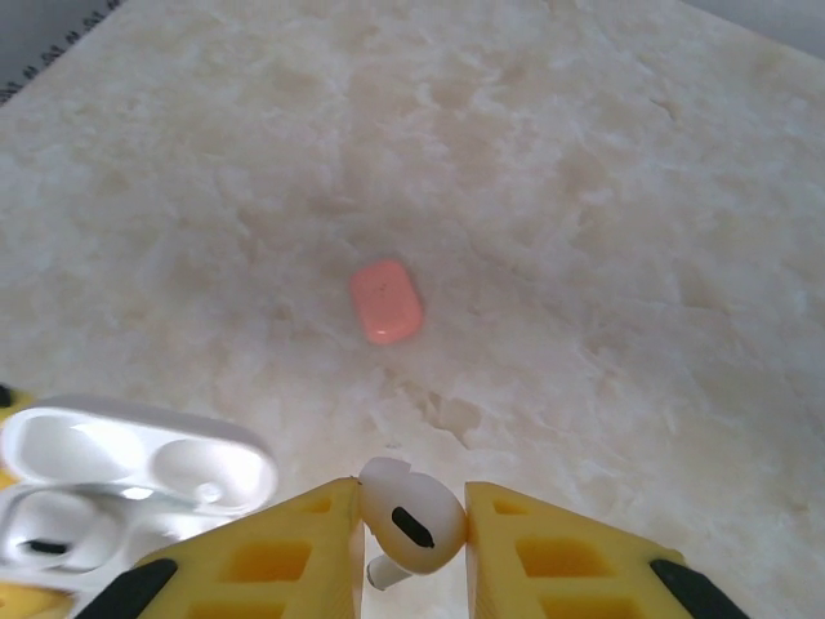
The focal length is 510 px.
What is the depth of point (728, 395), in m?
0.336
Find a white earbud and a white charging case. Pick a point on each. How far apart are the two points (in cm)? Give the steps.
White earbud: pixel (56, 529), depth ≈ 10.7 cm
White charging case: pixel (90, 445), depth ≈ 11.2 cm
Difference in the image plane ≈ 1.7 cm
Depth difference = 11.2 − 10.7 = 0.5 cm
Total distance = √(difference in the image plane² + depth difference²) = √(1.7² + 0.5²) = 1.8 cm
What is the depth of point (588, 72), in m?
0.435
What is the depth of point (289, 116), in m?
0.445
